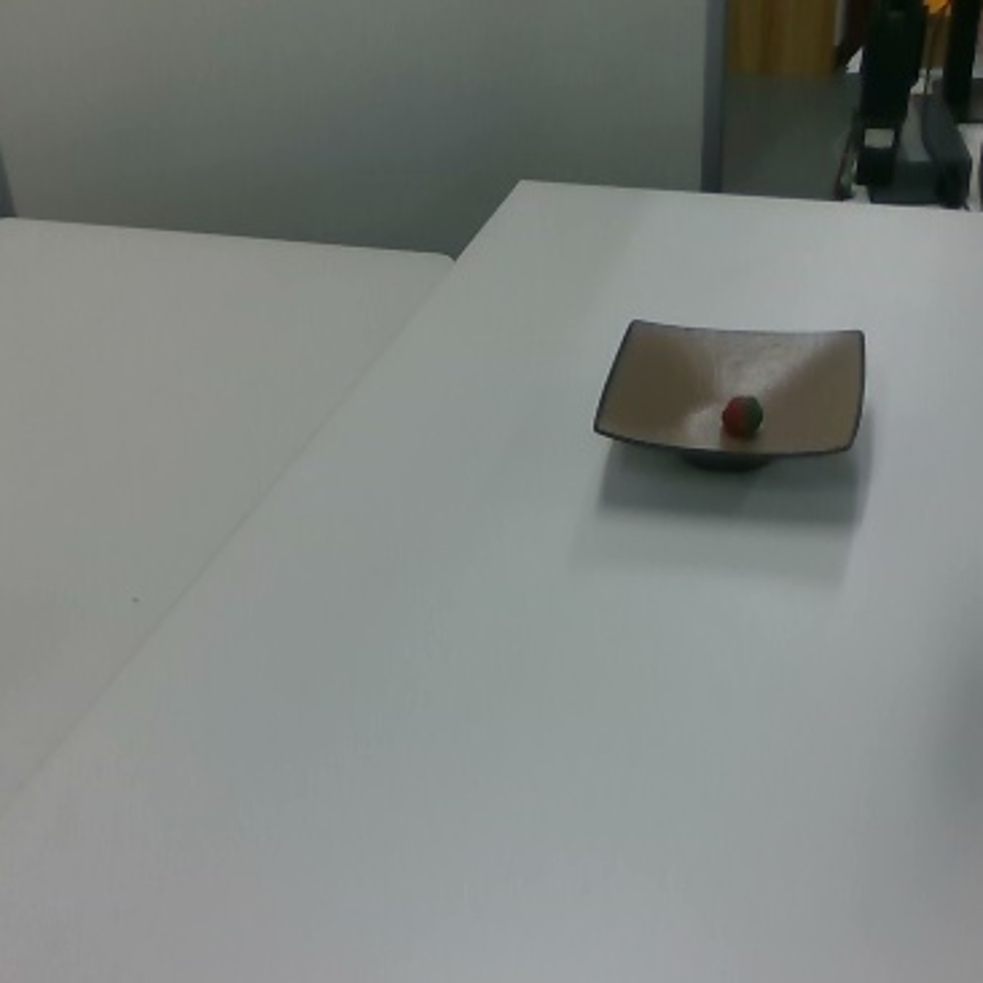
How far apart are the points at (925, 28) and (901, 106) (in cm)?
6.2
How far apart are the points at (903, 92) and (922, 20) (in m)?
0.063
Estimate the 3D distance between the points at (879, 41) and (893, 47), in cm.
0.8
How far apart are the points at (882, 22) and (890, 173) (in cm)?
9.3
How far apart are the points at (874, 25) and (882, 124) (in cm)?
5.6
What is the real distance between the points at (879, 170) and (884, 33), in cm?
8.3
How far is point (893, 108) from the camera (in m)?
0.954
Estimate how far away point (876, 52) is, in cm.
94.1
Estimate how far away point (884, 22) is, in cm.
93.6
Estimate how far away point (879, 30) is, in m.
0.936
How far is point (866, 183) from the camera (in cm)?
100.3
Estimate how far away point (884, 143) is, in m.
0.980
